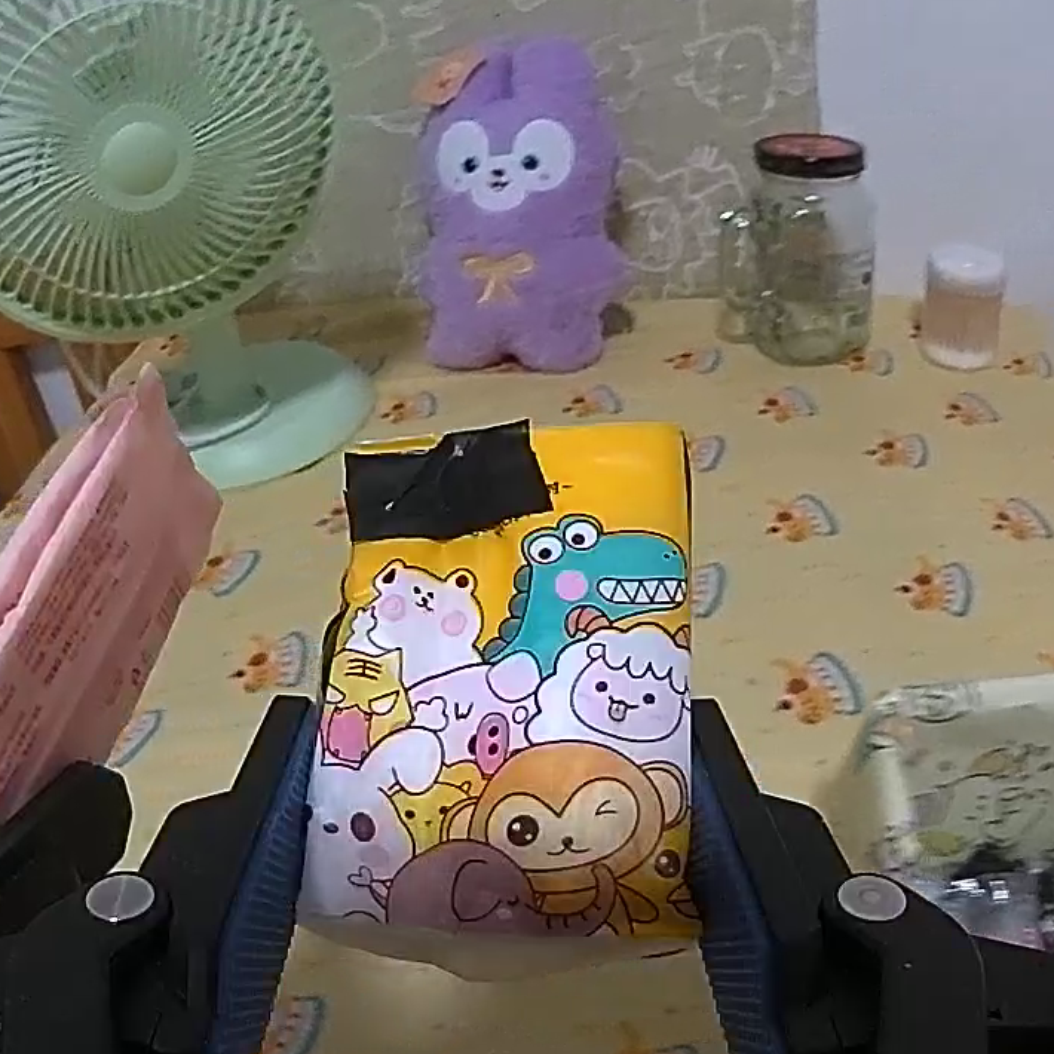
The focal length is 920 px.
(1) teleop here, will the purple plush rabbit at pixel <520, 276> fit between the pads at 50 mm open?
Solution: No
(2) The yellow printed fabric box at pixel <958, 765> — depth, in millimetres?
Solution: 219 mm
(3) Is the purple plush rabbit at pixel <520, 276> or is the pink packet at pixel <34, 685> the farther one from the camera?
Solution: The purple plush rabbit
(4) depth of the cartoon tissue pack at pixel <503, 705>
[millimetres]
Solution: 109 mm
